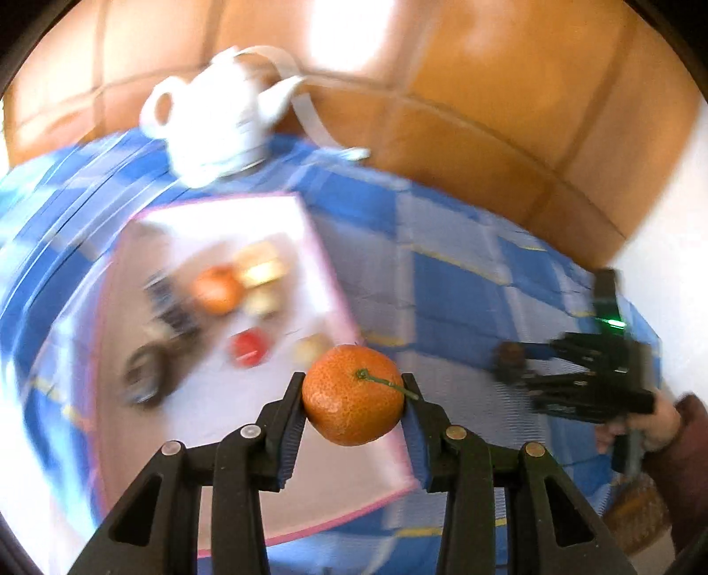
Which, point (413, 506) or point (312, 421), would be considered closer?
point (312, 421)

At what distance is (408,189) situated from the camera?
17.85 inches

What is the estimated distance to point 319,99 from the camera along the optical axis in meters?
0.394

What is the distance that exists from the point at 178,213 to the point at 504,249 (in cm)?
50.0

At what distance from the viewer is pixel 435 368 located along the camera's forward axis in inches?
9.31

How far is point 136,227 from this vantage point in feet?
0.716

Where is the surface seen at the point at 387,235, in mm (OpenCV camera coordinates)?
(47, -93, 343)

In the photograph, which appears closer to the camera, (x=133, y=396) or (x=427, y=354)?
(x=133, y=396)

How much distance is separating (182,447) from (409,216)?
1.317ft

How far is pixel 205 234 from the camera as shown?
25.7cm

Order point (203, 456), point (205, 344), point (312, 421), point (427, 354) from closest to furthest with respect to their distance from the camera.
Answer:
point (203, 456) < point (312, 421) < point (205, 344) < point (427, 354)

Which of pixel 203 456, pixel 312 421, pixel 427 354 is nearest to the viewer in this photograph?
pixel 203 456

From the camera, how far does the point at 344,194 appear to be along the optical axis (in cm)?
37.7

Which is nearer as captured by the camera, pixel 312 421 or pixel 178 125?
pixel 312 421

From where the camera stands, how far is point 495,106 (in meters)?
0.350

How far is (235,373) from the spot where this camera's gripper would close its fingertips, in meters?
0.099

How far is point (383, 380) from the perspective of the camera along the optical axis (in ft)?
0.318

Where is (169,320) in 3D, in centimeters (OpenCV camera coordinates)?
(-12.4, 0.8, 15.5)

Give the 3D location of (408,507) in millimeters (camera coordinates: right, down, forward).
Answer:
(40, 142, 153)

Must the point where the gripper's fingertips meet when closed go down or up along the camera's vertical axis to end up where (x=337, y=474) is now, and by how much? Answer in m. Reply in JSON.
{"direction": "down", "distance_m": 0.076}

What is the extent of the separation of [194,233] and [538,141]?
2.045 feet

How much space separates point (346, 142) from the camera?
0.461 meters

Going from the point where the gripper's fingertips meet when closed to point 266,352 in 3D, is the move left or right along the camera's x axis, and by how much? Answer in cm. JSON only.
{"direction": "left", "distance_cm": 6.1}

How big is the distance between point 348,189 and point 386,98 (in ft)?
0.687

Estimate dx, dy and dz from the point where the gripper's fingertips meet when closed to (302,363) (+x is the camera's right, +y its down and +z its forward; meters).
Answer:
(-0.037, 0.007, 0.068)

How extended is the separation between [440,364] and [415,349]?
2.9 centimetres

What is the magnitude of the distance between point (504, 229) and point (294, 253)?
445mm
